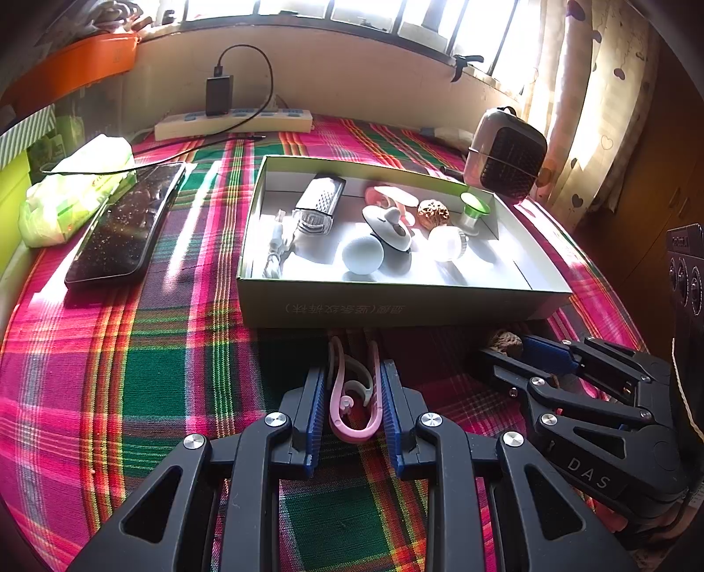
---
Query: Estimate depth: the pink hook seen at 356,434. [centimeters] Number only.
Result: 10.0
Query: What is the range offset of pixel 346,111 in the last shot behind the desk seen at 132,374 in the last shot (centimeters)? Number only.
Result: 36.8
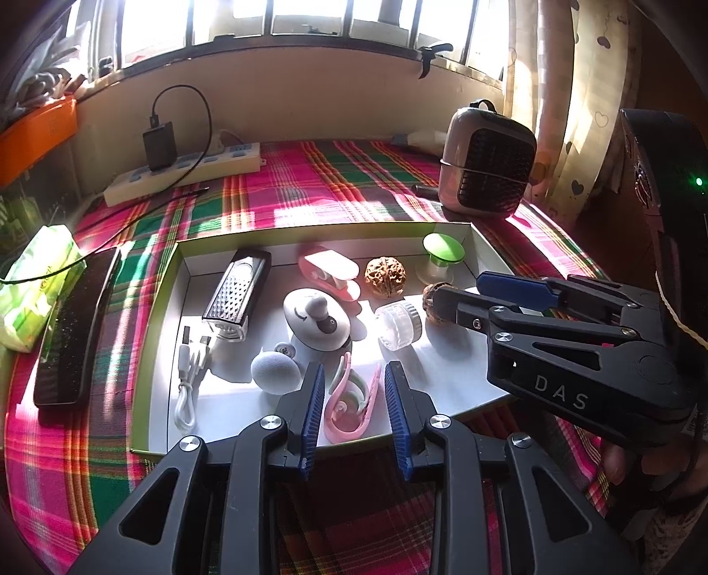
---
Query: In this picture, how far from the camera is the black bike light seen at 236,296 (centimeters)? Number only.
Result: 15.3
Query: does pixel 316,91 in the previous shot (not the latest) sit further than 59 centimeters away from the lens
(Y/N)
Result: N
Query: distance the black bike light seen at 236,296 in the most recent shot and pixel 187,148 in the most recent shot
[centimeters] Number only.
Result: 40.8
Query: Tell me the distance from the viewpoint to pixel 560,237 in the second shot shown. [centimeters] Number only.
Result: 32.9
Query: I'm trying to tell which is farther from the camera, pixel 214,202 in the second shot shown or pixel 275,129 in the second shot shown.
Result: pixel 275,129 in the second shot shown
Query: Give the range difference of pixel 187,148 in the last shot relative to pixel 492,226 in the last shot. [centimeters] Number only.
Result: 6.6
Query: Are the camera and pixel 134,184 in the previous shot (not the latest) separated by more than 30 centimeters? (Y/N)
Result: N
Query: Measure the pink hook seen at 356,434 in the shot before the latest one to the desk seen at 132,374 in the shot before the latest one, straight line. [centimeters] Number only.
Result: 11.5
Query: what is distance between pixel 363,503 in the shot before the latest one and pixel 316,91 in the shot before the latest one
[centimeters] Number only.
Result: 59.7
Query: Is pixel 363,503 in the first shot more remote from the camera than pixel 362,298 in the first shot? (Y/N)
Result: N
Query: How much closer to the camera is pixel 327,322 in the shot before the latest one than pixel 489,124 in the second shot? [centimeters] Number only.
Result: 7.8
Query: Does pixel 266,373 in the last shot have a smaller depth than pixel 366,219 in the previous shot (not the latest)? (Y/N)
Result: Y
